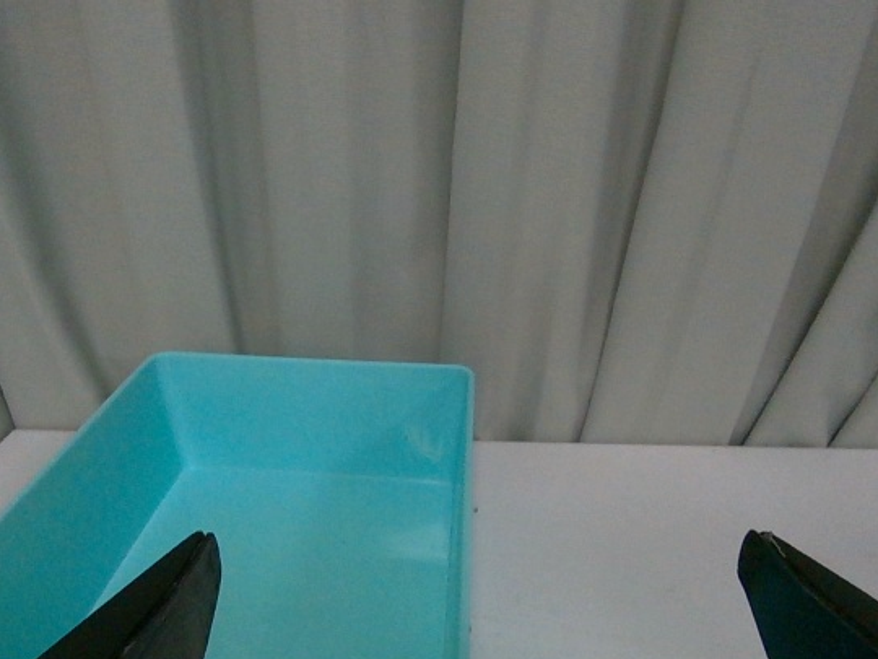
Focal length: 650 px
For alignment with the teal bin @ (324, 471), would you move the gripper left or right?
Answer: left
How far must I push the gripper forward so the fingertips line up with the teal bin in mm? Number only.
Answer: 346
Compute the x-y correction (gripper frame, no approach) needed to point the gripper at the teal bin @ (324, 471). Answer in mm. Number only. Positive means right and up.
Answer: -79, -241
